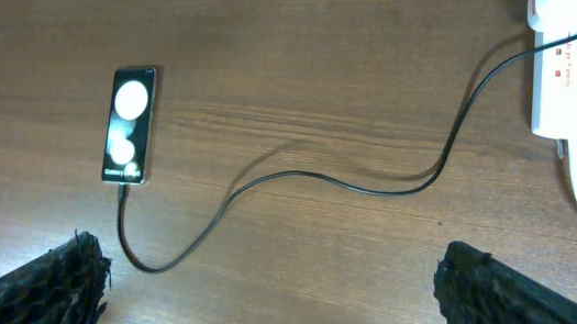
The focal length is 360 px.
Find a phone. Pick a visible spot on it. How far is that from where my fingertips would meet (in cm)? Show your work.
Where the fingertips would meet: pixel (274, 256), depth ≈ 9.5 cm
Phone: pixel (128, 146), depth ≈ 49.9 cm
Forward = object depth − fingertip depth = 49.9 − 9.5 = 40.4 cm
Right of the fingertips ≈ -20.6 cm
Down from the fingertips ≈ -0.5 cm
Distance = √(forward² + right² + down²) = √(40.4² + (-20.6)² + (-0.5)²) = 45.4 cm
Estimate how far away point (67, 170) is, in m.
0.527
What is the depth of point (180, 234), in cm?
45.6
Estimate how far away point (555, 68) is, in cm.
34.7
